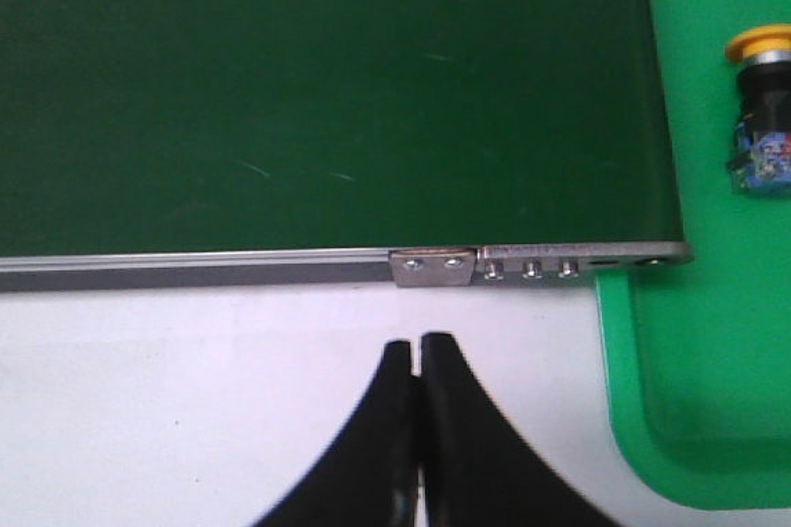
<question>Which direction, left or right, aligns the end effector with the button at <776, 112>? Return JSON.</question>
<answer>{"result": "right"}</answer>
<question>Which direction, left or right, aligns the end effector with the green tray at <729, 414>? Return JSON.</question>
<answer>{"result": "right"}</answer>
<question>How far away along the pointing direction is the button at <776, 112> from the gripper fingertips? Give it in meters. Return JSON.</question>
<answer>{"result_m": 0.205}</answer>
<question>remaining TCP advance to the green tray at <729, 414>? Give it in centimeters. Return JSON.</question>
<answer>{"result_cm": 15.3}</answer>
